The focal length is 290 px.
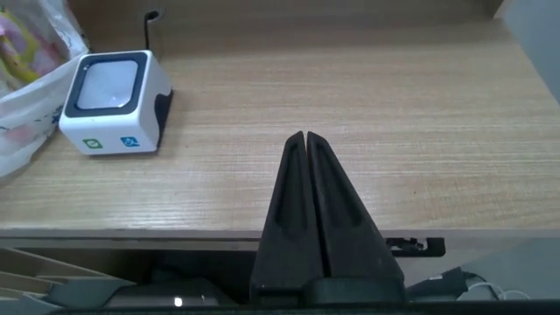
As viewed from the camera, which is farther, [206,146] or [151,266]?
[151,266]

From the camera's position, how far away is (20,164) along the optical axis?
312mm

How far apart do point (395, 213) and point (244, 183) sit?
156 mm

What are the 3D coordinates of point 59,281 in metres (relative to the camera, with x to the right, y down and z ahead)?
(-0.657, 0.375, 0.832)

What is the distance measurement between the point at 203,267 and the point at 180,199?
0.633 meters

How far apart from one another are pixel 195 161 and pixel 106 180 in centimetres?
9.5

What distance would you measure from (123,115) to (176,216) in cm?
11.2

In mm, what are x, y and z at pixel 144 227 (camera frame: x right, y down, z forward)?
(-132, 70, 274)

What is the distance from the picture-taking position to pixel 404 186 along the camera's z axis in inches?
11.81

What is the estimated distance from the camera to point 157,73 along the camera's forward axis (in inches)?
12.94

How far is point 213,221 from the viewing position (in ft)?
0.905

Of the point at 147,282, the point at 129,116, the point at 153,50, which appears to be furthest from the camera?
the point at 147,282

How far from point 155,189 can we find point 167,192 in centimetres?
1.4

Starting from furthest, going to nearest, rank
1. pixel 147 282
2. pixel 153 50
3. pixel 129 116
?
pixel 147 282, pixel 153 50, pixel 129 116

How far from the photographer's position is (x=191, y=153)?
31.7cm

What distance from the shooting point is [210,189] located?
11.57 inches

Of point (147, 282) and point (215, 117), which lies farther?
point (147, 282)

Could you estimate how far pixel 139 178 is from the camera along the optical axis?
300mm

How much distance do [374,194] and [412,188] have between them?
0.140 feet

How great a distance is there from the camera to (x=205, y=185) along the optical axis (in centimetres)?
29.6

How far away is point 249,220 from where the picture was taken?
0.911 feet

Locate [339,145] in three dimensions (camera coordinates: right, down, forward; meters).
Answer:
(0.066, -0.011, 0.324)
